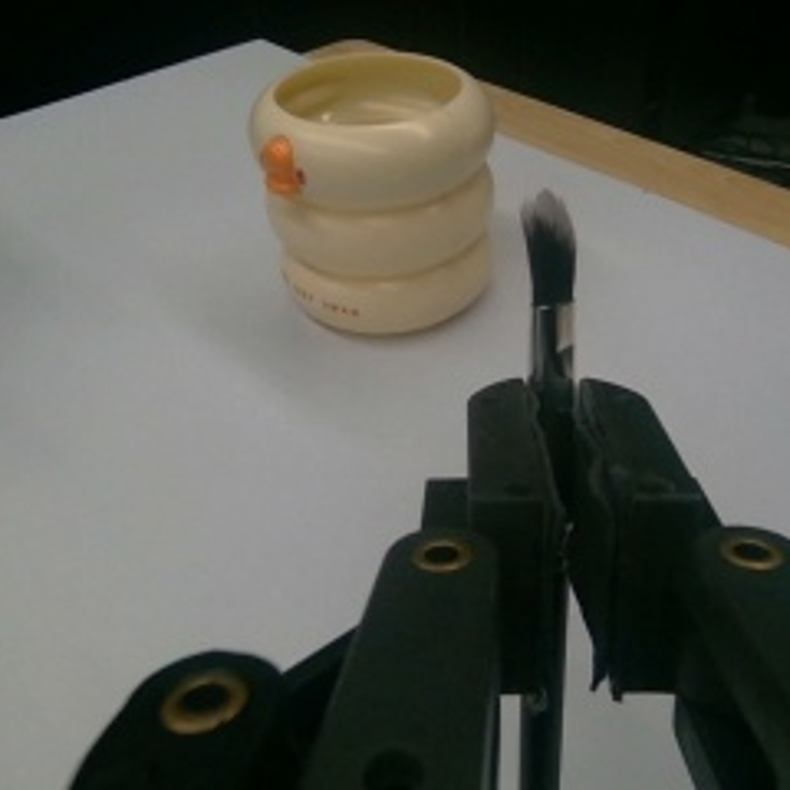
### The cream ridged cup near column 399, row 235 width?
Options: 158 millimetres | 94 millimetres
94 millimetres

### what is distance of the small orange knob to the camera
Options: 161 millimetres | 276 millimetres | 475 millimetres | 94 millimetres
276 millimetres

### At what distance from the camera does the cream ridged cup near column 399, row 235 appear?
Options: 694 millimetres | 1064 millimetres | 295 millimetres | 452 millimetres
295 millimetres

